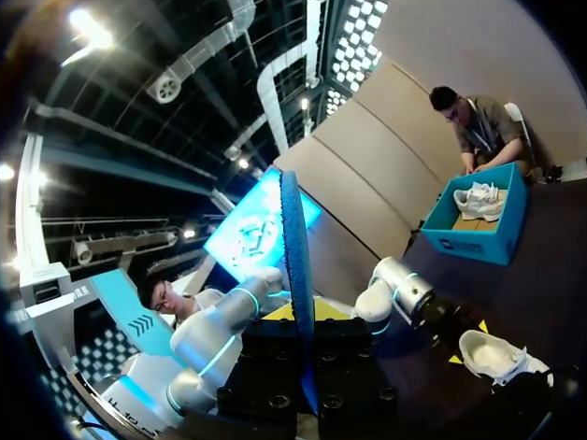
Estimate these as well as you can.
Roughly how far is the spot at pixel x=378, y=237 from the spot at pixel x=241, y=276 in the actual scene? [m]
approximately 1.484 metres

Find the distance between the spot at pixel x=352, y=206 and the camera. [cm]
approximately 203.7 centimetres

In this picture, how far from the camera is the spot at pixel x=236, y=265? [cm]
approximately 179.9 centimetres

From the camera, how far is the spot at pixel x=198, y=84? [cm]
approximately 345.3 centimetres

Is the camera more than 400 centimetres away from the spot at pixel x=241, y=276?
no

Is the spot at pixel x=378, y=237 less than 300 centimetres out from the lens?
yes

